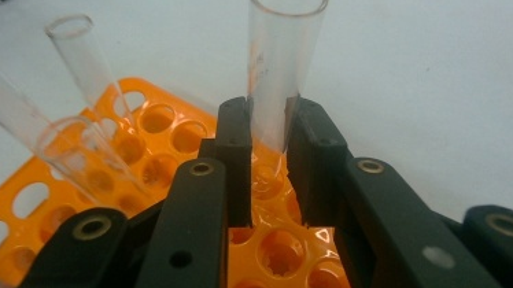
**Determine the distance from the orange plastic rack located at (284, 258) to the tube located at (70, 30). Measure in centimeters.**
Roughly 11.9 cm.

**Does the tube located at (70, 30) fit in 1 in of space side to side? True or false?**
True

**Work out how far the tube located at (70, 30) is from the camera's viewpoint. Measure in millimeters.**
The depth is 101 mm.

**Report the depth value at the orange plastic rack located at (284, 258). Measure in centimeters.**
Depth: 12.5 cm.

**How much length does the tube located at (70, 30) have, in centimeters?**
7.1 cm or so.

